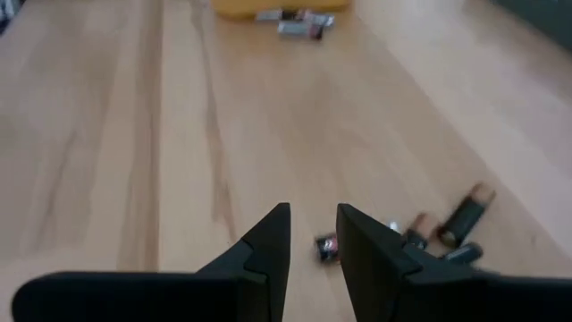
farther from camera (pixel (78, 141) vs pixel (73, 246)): pixel (78, 141)
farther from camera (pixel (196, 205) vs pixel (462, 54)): pixel (462, 54)
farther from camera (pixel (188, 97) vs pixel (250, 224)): pixel (188, 97)
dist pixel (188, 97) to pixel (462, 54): 11 inches
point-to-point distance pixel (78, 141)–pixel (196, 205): 5 inches
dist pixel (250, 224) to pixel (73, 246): 4 inches
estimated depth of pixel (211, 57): 12 inches
